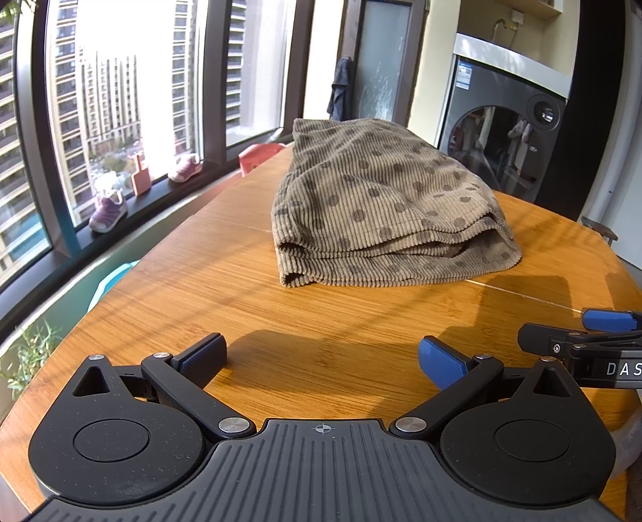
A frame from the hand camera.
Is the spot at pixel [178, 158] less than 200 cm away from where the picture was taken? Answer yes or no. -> yes
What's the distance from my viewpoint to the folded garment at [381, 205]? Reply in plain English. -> I'd estimate 22.2 cm.
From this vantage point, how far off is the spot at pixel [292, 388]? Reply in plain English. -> Approximately 14.6 cm.
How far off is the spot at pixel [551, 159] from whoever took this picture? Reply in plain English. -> 110.6 cm.
